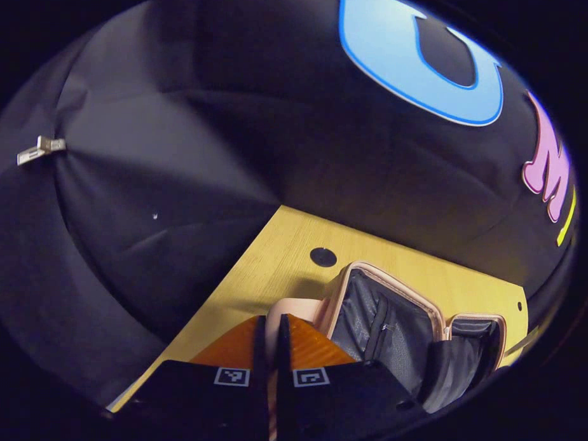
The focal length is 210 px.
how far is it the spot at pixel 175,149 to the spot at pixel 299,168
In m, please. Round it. 0.25 meters
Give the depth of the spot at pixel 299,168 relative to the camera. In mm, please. 379 millimeters
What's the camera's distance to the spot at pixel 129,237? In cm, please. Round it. 34 centimeters
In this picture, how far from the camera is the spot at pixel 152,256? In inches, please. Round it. 15 inches
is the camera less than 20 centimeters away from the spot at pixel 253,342 Yes
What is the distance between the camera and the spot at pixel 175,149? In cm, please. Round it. 32 centimeters
